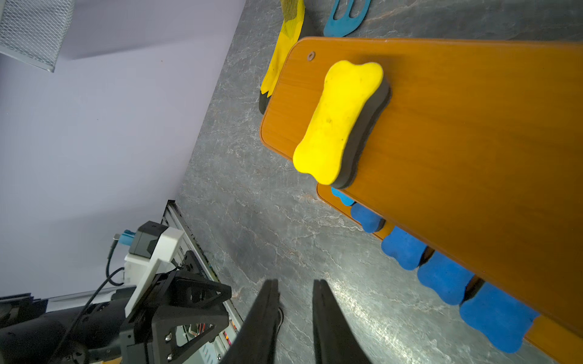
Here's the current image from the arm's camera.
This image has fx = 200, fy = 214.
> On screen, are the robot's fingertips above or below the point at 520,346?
above
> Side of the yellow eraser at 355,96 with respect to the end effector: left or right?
right
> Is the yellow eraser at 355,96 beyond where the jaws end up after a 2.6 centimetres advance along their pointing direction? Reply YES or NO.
YES
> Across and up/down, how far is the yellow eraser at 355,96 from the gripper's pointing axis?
3.5 centimetres to the right, 7.4 centimetres up
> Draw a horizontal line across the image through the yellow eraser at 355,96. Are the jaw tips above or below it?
below
